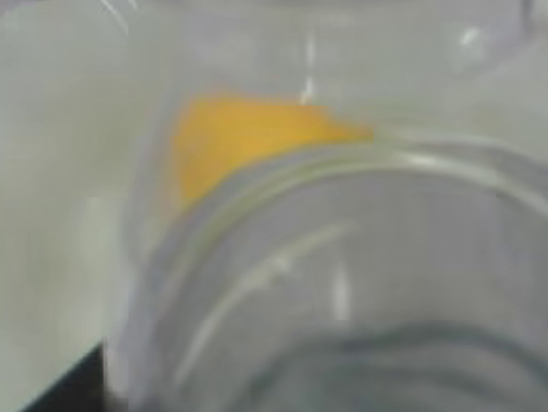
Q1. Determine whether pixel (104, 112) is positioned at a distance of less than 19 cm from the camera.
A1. No

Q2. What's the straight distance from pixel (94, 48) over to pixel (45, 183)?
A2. 46 mm

